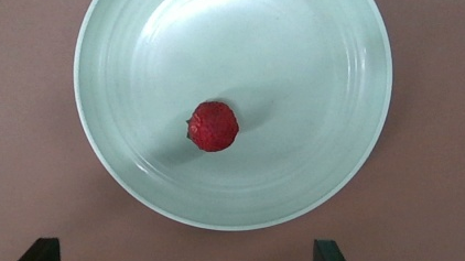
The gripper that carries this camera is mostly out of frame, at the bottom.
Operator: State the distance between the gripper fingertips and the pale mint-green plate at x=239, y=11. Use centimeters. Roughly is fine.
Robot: 16 cm.
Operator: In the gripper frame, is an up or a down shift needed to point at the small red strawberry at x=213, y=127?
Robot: Up.
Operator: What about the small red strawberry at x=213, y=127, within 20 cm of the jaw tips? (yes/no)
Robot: Yes.
